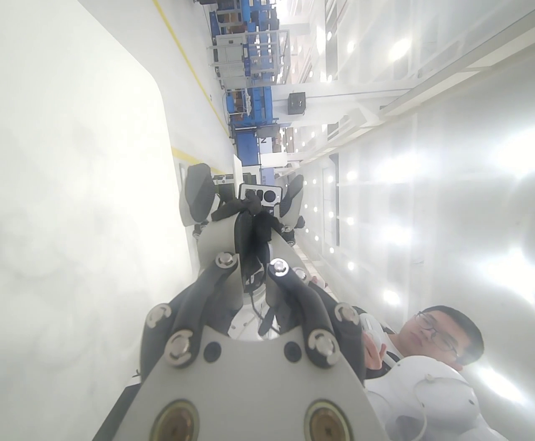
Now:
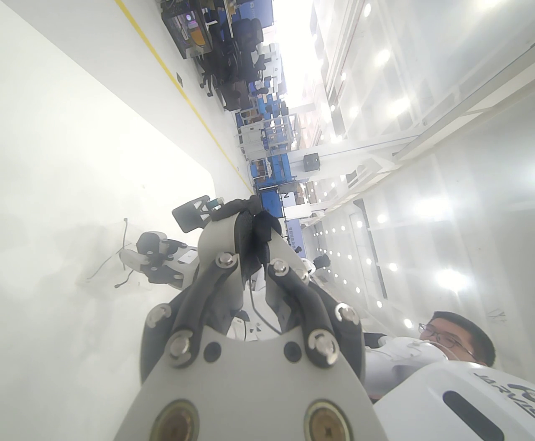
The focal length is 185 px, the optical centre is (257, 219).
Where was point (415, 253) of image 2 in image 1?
[372, 212]
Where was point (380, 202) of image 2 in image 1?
[354, 158]
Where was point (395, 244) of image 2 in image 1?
[357, 202]
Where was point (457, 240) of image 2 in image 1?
[410, 203]
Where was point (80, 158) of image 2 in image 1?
out of view
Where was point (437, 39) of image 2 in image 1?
out of view
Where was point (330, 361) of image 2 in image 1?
on the gripper
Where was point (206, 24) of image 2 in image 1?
out of view
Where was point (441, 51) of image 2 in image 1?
out of view
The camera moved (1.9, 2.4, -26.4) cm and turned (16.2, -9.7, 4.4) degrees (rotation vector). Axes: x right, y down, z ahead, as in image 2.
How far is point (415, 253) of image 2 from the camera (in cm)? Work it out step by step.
Same point in image 1: (372, 212)
Lens distortion: small
With the camera's turn undone = (372, 212) rotated by (-16.2, 9.7, -4.4) degrees = (426, 256)
Disparity in x = 426 - 415 = 11 px
Pixels from centre = 426 - 257 = 169 px
Depth = (focal length · move right - pixels from centre · move ahead) / disparity = (185 · 1.9 - 169 · (-26.4)) / 11 = (351.5 - (-4461.6)) / 11 = 4813.1 / 11 = 437.6 cm
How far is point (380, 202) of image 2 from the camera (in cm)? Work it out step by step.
Same point in image 1: (354, 158)
Lens distortion: small
With the camera's turn undone = (354, 158) rotated by (-16.2, 9.7, -4.4) degrees = (387, 200)
Disparity in x = 387 - 380 = 7 px, too small to triangulate
Depth by eye ≈ 521.9 cm
